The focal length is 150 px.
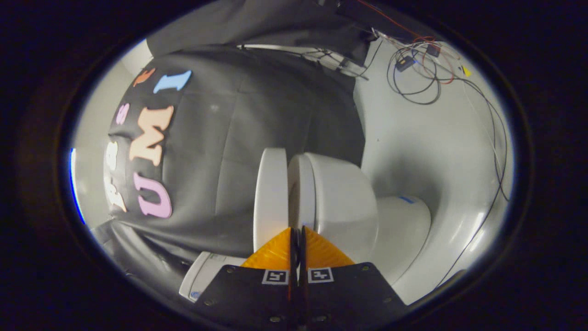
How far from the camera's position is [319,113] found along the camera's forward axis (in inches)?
26.80

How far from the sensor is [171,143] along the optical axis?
573 millimetres

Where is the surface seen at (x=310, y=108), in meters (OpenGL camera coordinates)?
(0.063, 0.351, -0.668)

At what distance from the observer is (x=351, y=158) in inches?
29.05

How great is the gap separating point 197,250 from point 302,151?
2.925ft

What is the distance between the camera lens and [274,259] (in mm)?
89

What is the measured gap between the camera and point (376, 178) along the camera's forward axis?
0.639m

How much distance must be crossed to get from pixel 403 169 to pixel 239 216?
78.5 centimetres

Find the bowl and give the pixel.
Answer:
[340, 202]

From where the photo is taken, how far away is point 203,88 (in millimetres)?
554

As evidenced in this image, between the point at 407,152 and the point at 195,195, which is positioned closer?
the point at 407,152

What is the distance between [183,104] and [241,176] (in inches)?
22.48

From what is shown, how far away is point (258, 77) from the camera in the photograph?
59.0 cm

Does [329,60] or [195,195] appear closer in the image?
[195,195]

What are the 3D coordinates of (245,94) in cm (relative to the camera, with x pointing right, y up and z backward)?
(-24.9, 41.8, -59.4)

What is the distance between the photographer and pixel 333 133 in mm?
705

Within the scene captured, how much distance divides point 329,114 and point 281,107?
0.790 ft

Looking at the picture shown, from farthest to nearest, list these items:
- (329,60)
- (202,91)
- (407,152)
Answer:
(329,60)
(202,91)
(407,152)
